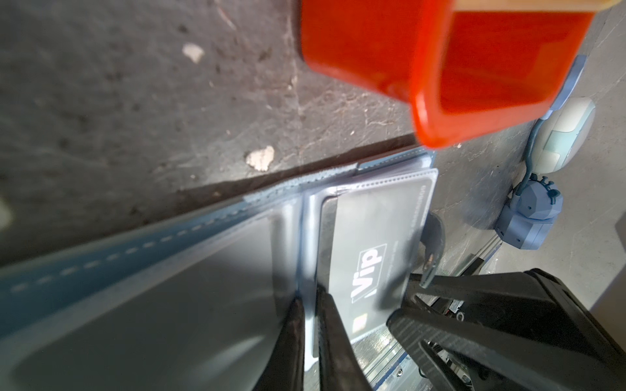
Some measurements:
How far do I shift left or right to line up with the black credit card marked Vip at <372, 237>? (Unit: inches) Best guess: 1.1 in right.
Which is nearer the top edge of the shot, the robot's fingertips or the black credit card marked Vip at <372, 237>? The black credit card marked Vip at <372, 237> is nearer the top of the shot than the robot's fingertips.
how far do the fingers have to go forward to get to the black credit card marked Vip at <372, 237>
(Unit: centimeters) It's 1.3 cm.
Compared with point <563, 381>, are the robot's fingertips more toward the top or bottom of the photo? The robot's fingertips are nearer the top of the photo than point <563, 381>.
